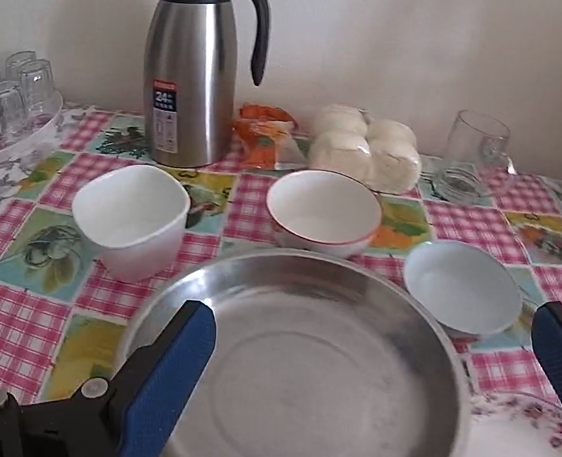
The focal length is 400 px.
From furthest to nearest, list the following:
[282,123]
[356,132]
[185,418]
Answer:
[282,123] > [356,132] > [185,418]

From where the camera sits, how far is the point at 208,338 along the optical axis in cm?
11.1

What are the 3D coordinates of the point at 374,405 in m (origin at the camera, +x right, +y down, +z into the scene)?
(0.062, 0.130, 0.261)

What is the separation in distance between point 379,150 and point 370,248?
0.428 ft

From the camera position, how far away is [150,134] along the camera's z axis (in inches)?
20.04

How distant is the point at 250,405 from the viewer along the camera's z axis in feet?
0.847

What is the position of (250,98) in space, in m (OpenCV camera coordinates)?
(-0.057, -0.214, 0.634)

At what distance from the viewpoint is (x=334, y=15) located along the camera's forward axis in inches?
21.06

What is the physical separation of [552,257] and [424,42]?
38.2cm

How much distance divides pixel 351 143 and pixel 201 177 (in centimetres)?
19.8

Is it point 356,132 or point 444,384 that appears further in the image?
point 356,132

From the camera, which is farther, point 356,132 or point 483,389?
point 356,132

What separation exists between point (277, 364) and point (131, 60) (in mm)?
563

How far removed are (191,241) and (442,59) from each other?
0.472 m

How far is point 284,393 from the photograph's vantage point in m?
0.267

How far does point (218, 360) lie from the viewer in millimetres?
283

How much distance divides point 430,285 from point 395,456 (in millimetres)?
175

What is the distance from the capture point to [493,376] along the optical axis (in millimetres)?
306

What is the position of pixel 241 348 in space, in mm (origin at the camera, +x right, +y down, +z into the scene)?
(-33, 91, 293)

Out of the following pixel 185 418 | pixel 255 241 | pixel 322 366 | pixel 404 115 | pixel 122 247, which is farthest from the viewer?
pixel 404 115

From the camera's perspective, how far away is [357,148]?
0.472 meters

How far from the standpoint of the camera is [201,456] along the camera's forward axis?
0.218 m

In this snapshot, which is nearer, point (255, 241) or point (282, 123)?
point (255, 241)
